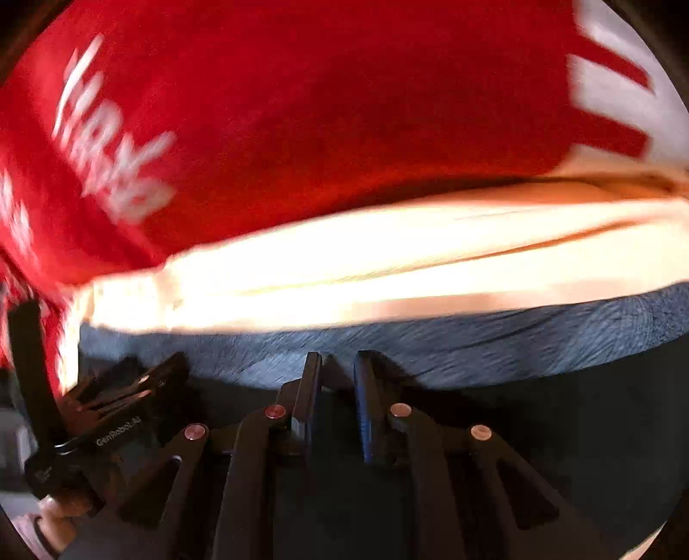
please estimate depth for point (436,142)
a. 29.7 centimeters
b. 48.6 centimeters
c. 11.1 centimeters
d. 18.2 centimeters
c. 11.1 centimeters
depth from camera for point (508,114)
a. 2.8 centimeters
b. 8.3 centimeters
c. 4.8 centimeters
b. 8.3 centimeters
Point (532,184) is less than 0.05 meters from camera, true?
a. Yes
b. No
b. No
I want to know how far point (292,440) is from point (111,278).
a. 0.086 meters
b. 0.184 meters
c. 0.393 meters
c. 0.393 meters
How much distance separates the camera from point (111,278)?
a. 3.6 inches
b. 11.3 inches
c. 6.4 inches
b. 11.3 inches
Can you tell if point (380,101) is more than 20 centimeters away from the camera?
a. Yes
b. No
b. No
